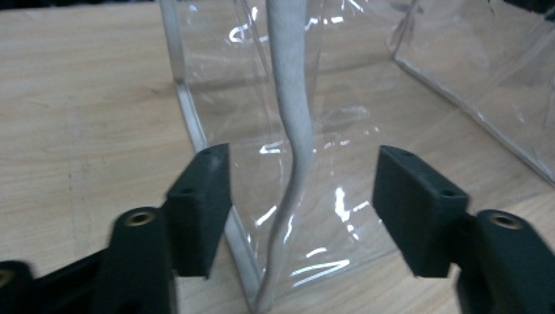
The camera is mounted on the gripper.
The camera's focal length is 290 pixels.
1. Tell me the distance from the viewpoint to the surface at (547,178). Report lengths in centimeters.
21.9 cm
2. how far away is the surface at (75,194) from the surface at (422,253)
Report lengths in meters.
0.194 m
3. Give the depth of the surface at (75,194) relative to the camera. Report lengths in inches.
6.9 in
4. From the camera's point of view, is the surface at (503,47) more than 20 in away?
no
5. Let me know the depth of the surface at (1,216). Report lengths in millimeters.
163 mm
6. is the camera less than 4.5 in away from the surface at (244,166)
no
